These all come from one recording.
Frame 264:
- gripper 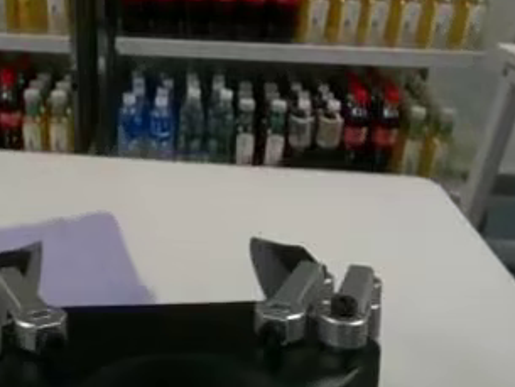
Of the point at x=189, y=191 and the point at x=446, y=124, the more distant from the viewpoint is the point at x=446, y=124.
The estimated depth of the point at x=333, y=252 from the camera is 0.51 meters.
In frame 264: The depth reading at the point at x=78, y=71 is 1.24 meters.
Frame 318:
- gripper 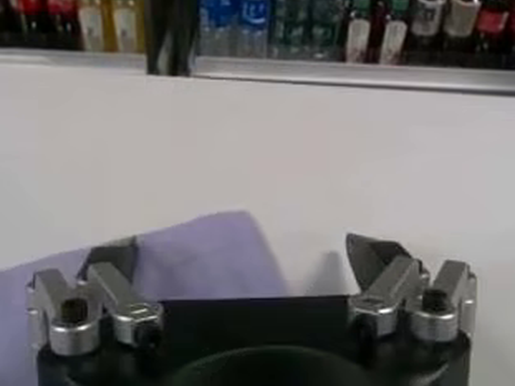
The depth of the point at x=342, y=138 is 0.30 meters.
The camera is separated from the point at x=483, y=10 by 1.12 meters.
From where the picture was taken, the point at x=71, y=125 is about 0.30 meters away.
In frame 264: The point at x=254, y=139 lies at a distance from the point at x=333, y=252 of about 1.01 meters.
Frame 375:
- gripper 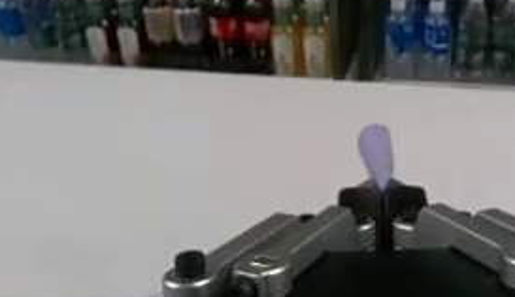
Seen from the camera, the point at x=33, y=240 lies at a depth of 0.41 meters.
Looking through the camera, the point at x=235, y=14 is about 1.40 meters away.
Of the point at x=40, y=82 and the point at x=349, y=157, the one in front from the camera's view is the point at x=349, y=157.
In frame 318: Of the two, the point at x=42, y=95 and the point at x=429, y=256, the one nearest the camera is the point at x=429, y=256.
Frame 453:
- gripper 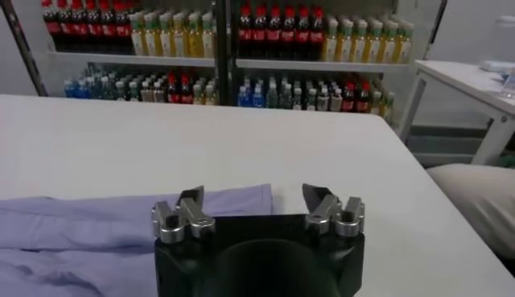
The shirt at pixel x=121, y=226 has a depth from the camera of 0.33 meters.
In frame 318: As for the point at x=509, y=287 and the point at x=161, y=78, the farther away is the point at x=161, y=78.
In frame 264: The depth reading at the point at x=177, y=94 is 1.50 meters.
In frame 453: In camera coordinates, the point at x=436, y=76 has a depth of 1.07 meters.
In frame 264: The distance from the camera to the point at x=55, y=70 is 1.50 meters.
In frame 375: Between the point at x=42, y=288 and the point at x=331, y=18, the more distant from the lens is the point at x=331, y=18.
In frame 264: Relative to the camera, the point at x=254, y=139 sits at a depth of 1.50 meters.
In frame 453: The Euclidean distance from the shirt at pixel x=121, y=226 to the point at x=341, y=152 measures 0.38 meters.
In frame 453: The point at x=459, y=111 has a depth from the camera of 2.18 meters.
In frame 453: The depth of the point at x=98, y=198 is 0.38 meters.
